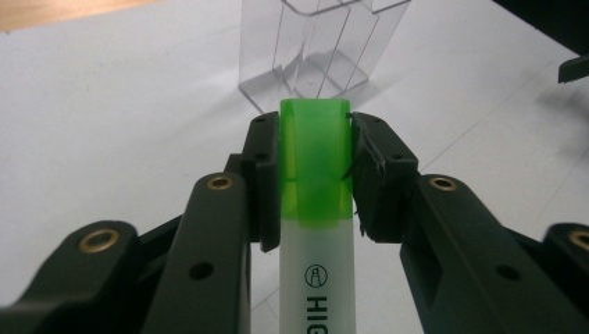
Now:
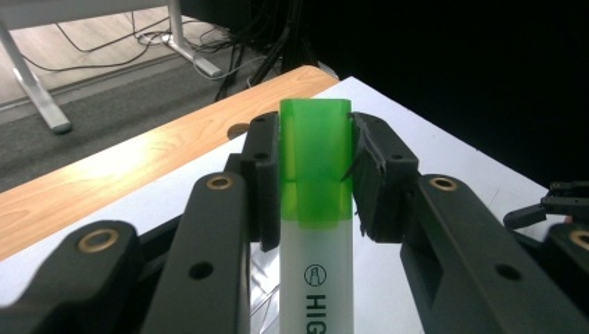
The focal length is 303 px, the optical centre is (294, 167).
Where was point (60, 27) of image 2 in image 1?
out of view
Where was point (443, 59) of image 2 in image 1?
out of view
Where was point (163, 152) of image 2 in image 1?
out of view
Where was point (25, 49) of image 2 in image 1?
out of view
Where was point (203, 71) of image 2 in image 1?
out of view
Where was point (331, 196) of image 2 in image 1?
moved
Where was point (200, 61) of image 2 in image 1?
out of view
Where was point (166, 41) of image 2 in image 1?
out of view
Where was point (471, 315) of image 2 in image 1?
on the gripper
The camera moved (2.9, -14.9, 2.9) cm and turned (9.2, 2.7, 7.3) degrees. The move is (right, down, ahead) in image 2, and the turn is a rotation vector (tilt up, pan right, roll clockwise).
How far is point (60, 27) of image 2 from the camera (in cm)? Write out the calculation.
Same point in image 1: out of view, so can't triangulate
Depth ≈ 176.8 cm
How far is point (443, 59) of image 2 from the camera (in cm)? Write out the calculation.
Same point in image 1: out of view, so can't triangulate
Depth ≈ 103.9 cm
